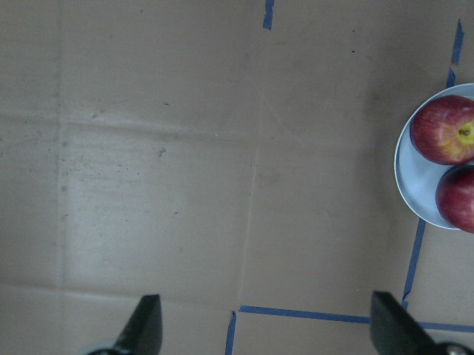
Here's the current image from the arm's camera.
Question: Teleop check — nudging the hand 400mm forward, would it still be short of the apple near (441,127)?
Answer: no

Question: Does the apple near (441,127) sit on the left-hand side of the gripper in this picture?
Answer: no

Question: Check the wrist cam and decide if the hand goes up or down to aim at the apple near (441,127).
Answer: Nudge it up.

